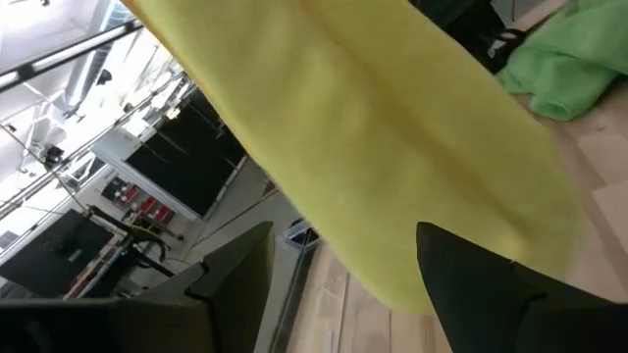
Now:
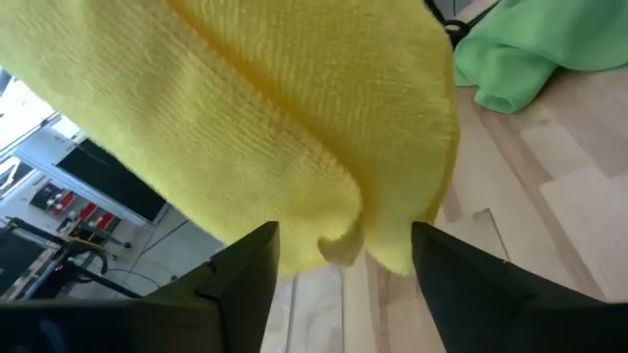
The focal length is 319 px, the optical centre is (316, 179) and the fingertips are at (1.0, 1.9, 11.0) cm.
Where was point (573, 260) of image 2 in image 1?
[623, 262]
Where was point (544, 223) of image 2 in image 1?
[594, 227]
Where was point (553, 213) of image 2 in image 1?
[605, 218]
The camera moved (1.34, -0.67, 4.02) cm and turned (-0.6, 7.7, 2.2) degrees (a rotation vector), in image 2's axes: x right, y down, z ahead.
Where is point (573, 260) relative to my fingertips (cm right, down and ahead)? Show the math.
Same point in image 1: (623, 262)
Lens distortion: small
With the camera's turn undone = (623, 262) rotated by (0.6, -7.7, -2.2) degrees = (551, 240)
Disparity in x = 551 - 573 = -22 px
Pixels from centre = 551 - 316 = 235 px
Depth = (focal length * move right - pixels from centre * move ahead) / disparity = (319 * 1.34 - 235 * 4.02) / (-22) = (427.46 - 944.7) / (-22) = -517.24 / (-22) = 23.5 cm
Right of the camera ≈ 19.2 cm
Down from the camera ≈ 6.1 cm
Offset = (right, down, depth) - fingertips = (19.2, 6.1, 23.5) - (1.0, 1.9, 11.0) = (18.2, 4.2, 12.5) cm
Is that point where the fingertips would close? no
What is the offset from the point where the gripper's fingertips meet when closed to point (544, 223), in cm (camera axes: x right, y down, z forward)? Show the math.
Same point in image 1: (594, 227)
Lens distortion: small
With the camera's turn undone = (594, 227) rotated by (0.6, -7.7, -2.2) degrees = (527, 210)
Disparity in x = 527 - 544 = -17 px
Pixels from centre = 527 - 316 = 211 px
Depth = (focal length * move right - pixels from centre * move ahead) / disparity = (319 * 1.34 - 211 * 4.02) / (-17) = (427.46 - 848.22) / (-17) = -420.76 / (-17) = 24.8 cm
Right of the camera ≈ 17.9 cm
Down from the camera ≈ 3.5 cm
Offset = (right, down, depth) - fingertips = (17.9, 3.5, 24.8) - (1.0, 1.9, 11.0) = (16.9, 1.6, 13.8) cm
Is that point where the fingertips would close? no
